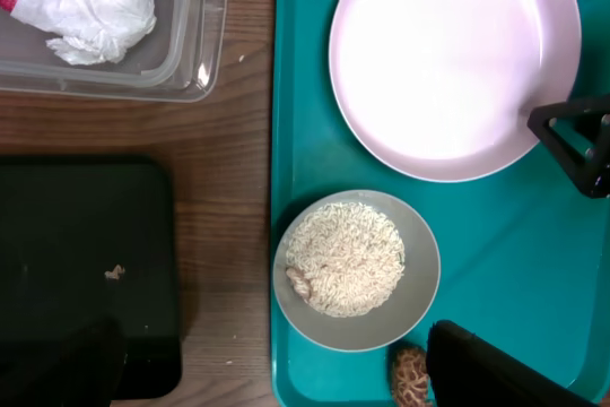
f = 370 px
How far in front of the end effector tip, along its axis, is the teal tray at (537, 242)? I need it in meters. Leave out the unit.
0.197
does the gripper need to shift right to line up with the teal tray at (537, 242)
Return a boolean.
True
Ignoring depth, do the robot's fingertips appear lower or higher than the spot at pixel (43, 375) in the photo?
Higher
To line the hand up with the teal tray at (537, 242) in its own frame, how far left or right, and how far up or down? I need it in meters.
0.223 to the right; 0.095 down
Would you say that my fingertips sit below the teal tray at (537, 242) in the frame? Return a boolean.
True
